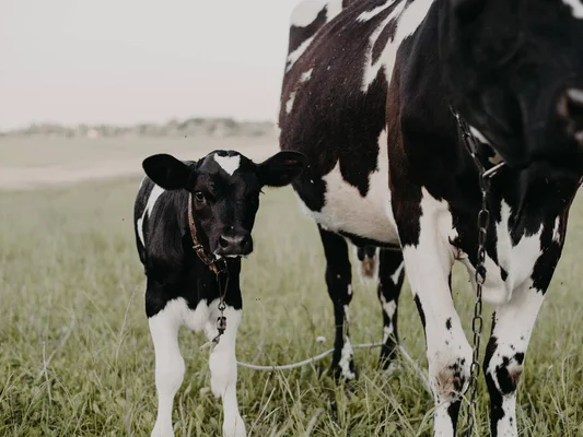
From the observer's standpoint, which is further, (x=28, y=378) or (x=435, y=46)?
(x=28, y=378)

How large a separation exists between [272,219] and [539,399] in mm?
8375

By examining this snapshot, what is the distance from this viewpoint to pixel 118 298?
225 inches

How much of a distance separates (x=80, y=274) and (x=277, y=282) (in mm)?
1946

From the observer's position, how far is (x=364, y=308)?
5.74 meters

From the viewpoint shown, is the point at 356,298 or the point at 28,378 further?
the point at 356,298

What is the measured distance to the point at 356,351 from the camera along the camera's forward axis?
489 centimetres

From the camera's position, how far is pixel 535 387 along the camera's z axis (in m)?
3.89

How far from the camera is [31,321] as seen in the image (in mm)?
4768

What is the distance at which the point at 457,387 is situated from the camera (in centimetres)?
305

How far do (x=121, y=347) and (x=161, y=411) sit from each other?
1.02m

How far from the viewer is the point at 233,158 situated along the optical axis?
3241 millimetres

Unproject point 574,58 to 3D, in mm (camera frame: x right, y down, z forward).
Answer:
(780, -441, 2009)

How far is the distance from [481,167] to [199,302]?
151 cm

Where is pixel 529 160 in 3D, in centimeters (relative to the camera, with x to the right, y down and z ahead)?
(70, -17, 215)

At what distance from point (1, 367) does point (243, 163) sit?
1870 millimetres

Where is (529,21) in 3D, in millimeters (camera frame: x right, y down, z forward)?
(697, -577, 2135)

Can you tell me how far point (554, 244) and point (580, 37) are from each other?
1141 mm

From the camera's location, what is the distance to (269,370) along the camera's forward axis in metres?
4.13

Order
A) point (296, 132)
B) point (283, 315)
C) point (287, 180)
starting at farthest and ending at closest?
point (283, 315) > point (296, 132) > point (287, 180)

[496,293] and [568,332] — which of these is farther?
[568,332]

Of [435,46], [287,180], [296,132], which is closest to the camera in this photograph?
[435,46]

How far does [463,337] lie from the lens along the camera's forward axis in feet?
9.75
